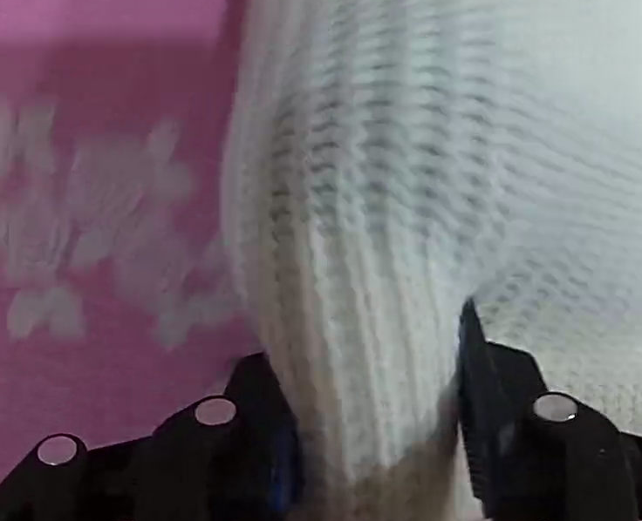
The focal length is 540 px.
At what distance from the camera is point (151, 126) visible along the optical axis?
12.3 cm

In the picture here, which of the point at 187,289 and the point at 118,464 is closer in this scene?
the point at 118,464

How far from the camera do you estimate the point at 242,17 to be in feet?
0.436

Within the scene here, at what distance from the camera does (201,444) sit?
75 millimetres

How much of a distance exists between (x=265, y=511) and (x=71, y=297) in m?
0.070

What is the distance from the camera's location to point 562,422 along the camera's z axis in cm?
7.2

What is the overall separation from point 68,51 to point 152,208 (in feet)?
0.148

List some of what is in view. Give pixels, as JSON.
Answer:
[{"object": "small white knitted garment", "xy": [471, 91]}]

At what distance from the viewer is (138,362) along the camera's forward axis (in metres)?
0.118

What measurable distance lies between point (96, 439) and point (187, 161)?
0.070 meters

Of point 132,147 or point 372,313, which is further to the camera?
point 132,147

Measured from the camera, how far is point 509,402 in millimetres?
82

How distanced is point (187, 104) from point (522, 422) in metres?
0.103

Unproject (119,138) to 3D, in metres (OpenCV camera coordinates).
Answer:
(-0.049, -0.028, 0.119)

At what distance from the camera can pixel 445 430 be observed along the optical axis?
9.0cm

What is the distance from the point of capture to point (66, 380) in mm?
112

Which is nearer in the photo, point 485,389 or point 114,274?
point 485,389

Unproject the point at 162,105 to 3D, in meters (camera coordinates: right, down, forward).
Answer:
(-0.040, -0.037, 0.124)
